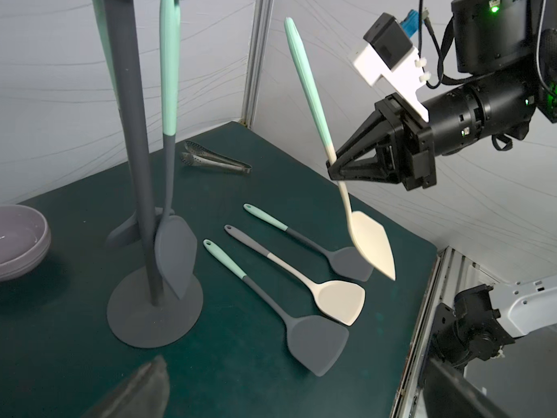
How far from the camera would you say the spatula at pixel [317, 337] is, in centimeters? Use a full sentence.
Relative to the camera, the spatula at pixel [317, 337] sits at a depth of 45.1 cm.
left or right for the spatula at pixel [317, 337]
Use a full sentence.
With the gripper as reference, the spatula at pixel [317, 337] sits to the right.
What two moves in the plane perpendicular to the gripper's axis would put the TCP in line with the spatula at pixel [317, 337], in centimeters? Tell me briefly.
It's 3.7 cm right and 27.0 cm down.
